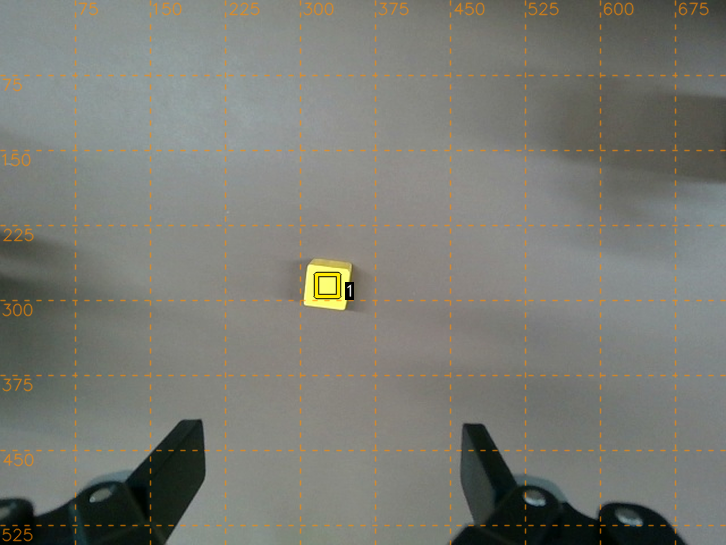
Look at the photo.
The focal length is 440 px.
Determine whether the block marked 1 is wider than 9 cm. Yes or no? no
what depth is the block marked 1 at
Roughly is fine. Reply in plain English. From the lens, the block marked 1 is about 51 cm away.
